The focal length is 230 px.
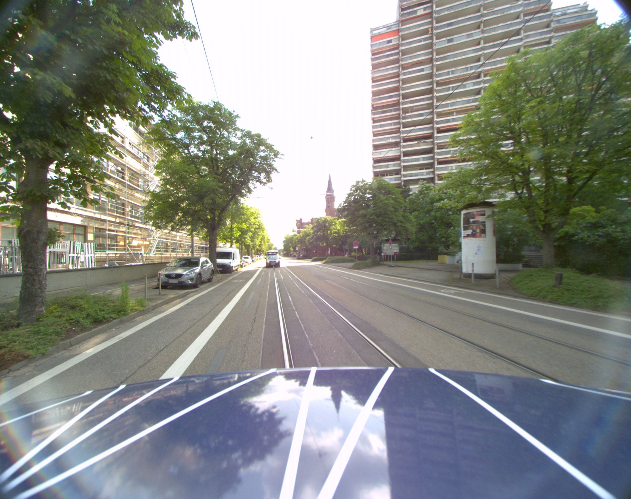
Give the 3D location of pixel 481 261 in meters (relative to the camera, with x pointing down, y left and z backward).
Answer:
(0.63, -8.56, -11.78)

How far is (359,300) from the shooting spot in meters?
8.04

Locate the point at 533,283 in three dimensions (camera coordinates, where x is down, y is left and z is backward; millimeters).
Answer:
(1393, -8937, -9345)

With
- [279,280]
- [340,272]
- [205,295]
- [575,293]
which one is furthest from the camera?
[340,272]

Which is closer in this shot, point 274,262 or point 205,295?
point 205,295

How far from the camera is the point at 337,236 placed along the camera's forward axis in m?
52.6

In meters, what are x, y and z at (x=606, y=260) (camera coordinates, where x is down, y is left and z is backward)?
(0.54, -13.95, -10.96)

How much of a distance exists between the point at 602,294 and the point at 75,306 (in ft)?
45.7

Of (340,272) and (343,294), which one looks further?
(340,272)

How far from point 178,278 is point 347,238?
4211 centimetres

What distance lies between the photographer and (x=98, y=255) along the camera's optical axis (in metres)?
23.6

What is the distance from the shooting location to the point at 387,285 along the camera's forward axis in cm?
1122

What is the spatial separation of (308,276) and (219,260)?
368 inches

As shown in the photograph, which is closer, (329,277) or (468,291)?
(468,291)

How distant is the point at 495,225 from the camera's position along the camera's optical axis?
37.2ft

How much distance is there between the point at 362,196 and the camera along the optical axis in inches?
991

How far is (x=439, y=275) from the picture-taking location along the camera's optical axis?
1461 centimetres

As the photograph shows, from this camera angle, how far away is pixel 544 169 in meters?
9.52

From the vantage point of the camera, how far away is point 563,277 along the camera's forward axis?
8.35 metres

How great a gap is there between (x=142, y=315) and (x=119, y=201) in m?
26.2

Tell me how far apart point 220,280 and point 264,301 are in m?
9.54

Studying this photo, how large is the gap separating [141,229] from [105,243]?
972 cm

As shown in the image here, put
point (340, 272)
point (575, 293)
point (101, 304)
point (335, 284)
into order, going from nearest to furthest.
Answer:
point (101, 304), point (575, 293), point (335, 284), point (340, 272)
